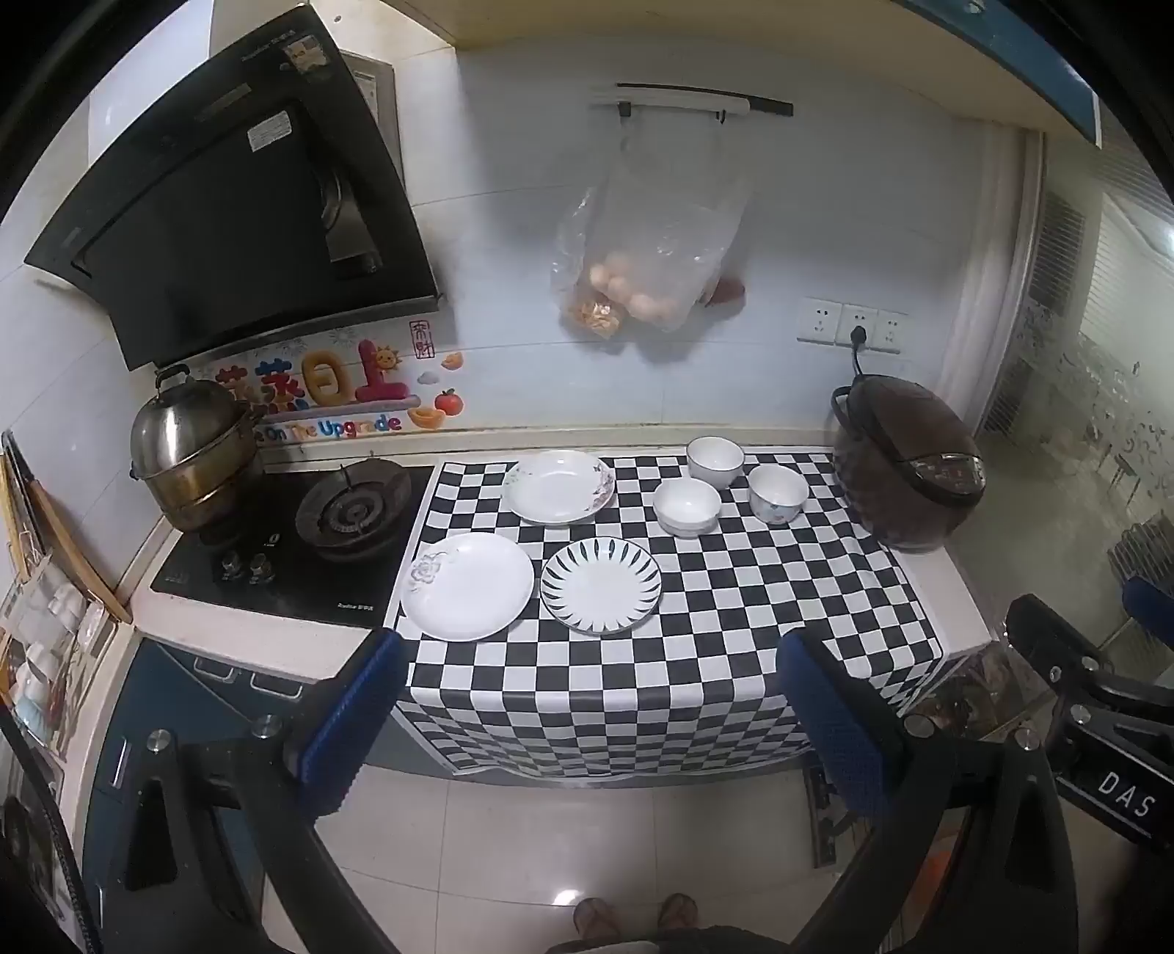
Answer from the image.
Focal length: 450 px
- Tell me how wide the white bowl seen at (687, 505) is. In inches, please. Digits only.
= 4.4
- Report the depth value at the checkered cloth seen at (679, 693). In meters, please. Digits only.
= 0.531
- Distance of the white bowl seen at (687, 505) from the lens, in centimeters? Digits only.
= 74.0
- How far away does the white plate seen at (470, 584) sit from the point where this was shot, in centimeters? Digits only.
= 67.6
